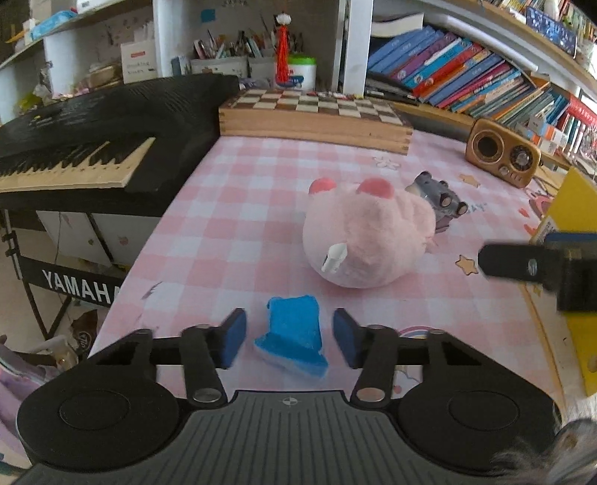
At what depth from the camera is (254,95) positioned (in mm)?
412

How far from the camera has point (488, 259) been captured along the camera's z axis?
116 millimetres

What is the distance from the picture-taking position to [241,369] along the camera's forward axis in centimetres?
15.5

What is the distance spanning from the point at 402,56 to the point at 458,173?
11.87 inches

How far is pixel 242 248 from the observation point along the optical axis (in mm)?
227

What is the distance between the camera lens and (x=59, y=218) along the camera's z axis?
2.604 ft

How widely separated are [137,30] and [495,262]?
85.2 centimetres

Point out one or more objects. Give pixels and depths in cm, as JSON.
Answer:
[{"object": "pink plush pig", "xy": [368, 238], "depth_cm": 15.1}, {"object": "overturned grey toy car", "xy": [436, 197], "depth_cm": 22.0}, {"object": "wooden chessboard case", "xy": [313, 115], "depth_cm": 35.6}, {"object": "pink checked cloth", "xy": [238, 208], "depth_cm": 26.3}, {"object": "black keyboard", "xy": [93, 137], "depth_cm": 35.5}, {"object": "small retro radio", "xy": [501, 157], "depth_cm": 34.5}]

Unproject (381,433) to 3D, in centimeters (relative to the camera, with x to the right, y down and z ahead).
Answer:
(2.0, 3.9, 4.7)

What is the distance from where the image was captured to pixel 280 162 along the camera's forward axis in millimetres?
332

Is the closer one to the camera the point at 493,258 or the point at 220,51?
the point at 493,258

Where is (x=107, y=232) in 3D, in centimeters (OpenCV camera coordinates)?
(-65.5, -5.6, 86.0)

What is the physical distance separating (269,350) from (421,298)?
0.124m

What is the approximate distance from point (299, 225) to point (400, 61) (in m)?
0.480

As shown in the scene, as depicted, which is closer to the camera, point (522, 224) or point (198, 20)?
point (522, 224)

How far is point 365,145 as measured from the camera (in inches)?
14.72

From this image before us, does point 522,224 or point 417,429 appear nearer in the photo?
point 417,429

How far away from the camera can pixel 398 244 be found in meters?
0.159
